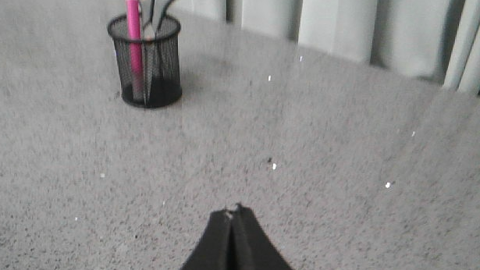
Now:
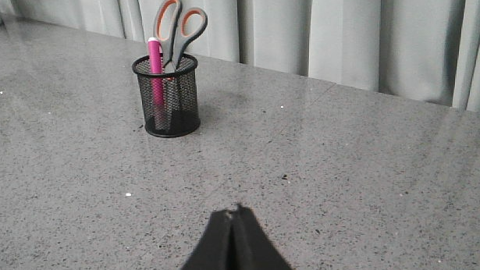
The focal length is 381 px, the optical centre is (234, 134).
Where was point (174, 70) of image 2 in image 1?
[154, 34]
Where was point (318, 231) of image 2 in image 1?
[301, 223]
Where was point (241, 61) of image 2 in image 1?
[228, 17]
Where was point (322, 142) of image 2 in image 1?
[310, 121]
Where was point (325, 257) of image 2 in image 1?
[307, 252]
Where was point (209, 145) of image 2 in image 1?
[191, 120]
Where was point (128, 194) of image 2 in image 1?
[102, 175]
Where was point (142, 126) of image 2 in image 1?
[118, 93]
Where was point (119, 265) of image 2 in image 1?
[92, 257]
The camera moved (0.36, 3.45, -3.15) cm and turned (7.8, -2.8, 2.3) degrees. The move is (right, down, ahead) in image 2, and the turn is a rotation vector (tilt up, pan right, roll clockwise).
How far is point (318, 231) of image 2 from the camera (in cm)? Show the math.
In image 1: (301, 223)
Lens distortion: small
With the camera's turn undone = (301, 223) rotated by (-7.8, 2.8, -2.3) degrees = (328, 278)
Parallax in y = 278 - 231 = 47 px
Pixels from centre = 278 - 134 = 144 px
Depth = (focal length * move down - pixels from centre * move ahead) / parallax = (381 * 3.45 - 144 * (-3.15)) / 47 = (1314.45 - (-453.6)) / 47 = 1768.05 / 47 = 37.6 cm
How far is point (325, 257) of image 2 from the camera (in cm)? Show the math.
In image 1: (307, 252)
Lens distortion: small
With the camera's turn undone = (307, 252) rotated by (-7.8, 2.8, -2.3) degrees = (337, 310)
Parallax in y = 310 - 257 = 53 px
Pixels from centre = 310 - 134 = 176 px
Depth = (focal length * move down - pixels from centre * move ahead) / parallax = (381 * 3.45 - 176 * (-3.15)) / 53 = (1314.45 - (-554.4)) / 53 = 1868.85 / 53 = 35.3 cm
